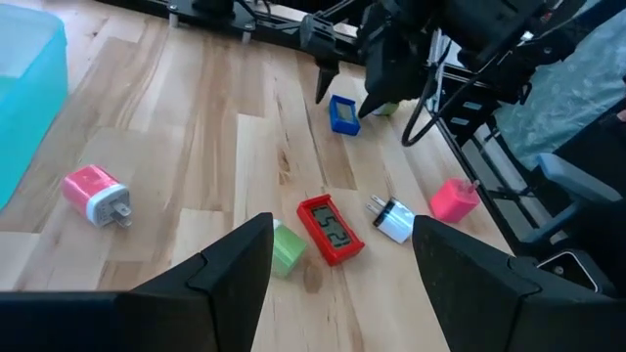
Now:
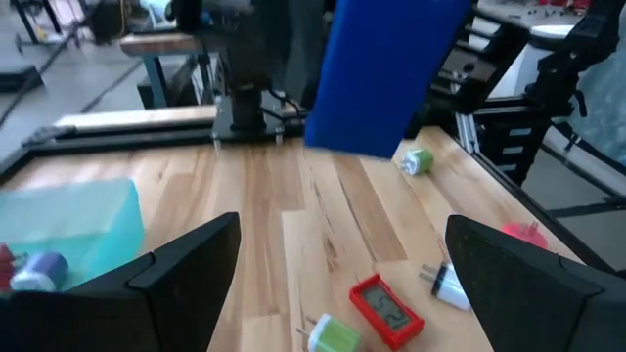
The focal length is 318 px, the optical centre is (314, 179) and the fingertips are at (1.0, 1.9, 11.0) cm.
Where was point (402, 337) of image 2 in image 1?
[342, 255]
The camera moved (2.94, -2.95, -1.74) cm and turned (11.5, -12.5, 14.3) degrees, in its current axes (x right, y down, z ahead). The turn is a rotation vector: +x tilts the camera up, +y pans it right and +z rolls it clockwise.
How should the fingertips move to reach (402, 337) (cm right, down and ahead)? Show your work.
Match in image 1: (342, 255)
Lens distortion: small
Without the rotation = (342, 255) rotated by (-11.5, 12.5, -14.3) degrees = (448, 313)
Parallax in x = 448 - 402 = 46 px
Pixels from centre = 448 - 314 = 134 px
Depth = (focal length * move right - pixels from centre * move ahead) / parallax = (318 * 2.94 - 134 * (-1.74)) / 46 = (934.92 - (-233.16)) / 46 = 1168.08 / 46 = 25.4 cm
Right of the camera: about 7.1 cm
Down from the camera: about 12.8 cm
From the fingertips = (right, down, depth) - fingertips = (7.1, 12.8, 25.4) - (1.0, 1.9, 11.0) = (6.1, 10.9, 14.4) cm
Is that point where the fingertips would close? no
